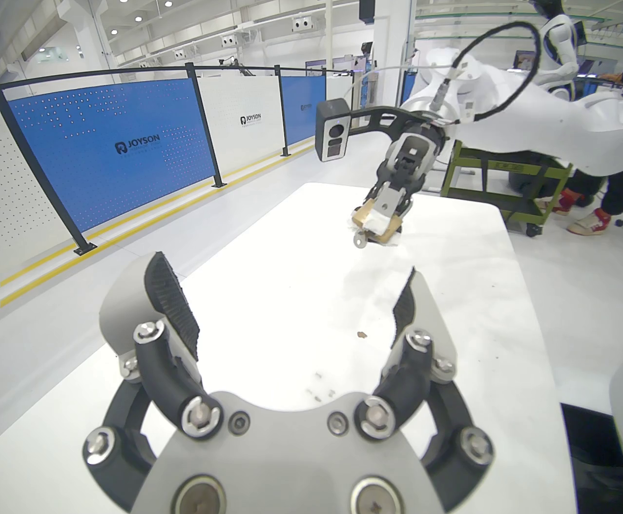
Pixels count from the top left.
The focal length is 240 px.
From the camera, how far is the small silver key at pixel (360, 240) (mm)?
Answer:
Approximately 254 mm.
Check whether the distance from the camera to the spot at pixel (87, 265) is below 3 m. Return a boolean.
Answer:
true
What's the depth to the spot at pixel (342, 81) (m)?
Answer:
It's roughly 4.330 m from the lens.
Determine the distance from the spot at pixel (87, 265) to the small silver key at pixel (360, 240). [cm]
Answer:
About 203.0 cm, straight-line.
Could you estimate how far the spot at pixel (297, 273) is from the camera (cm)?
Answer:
Looks like 45.6 cm.
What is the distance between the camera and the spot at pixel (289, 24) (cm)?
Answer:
Roughly 448.9 cm.
